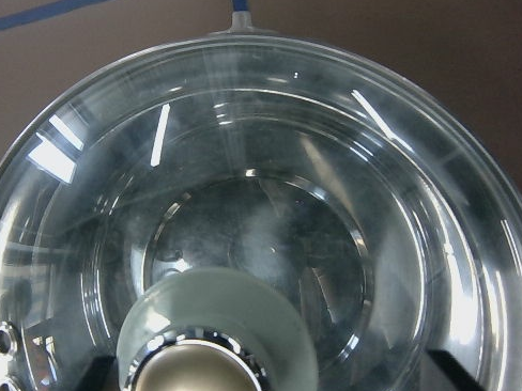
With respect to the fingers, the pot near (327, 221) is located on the right.
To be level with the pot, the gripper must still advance 123 millimetres.
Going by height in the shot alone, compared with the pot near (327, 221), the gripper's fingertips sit lower.
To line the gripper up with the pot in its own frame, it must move 25 millimetres up.
